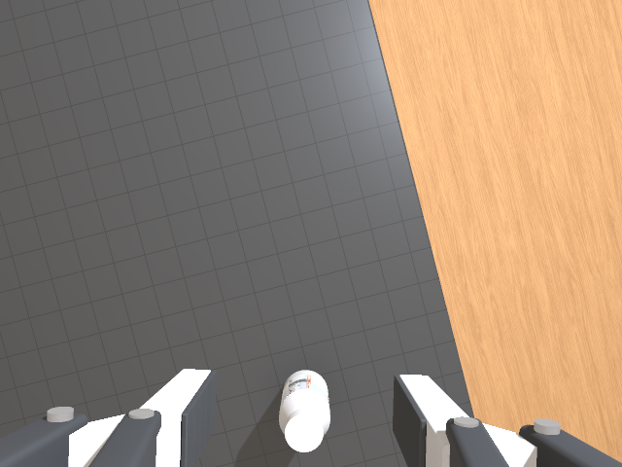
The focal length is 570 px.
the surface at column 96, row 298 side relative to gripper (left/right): Left.
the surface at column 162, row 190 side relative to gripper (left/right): Left.
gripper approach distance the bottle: 30 centimetres.
